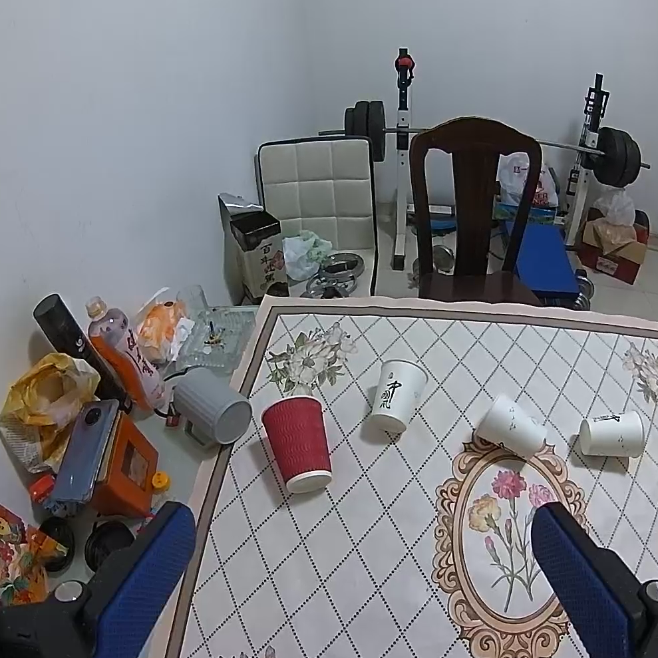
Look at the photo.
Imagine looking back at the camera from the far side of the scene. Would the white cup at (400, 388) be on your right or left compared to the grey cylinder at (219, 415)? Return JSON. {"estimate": "left"}
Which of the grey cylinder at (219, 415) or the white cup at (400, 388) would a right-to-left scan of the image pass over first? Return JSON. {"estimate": "the white cup"}
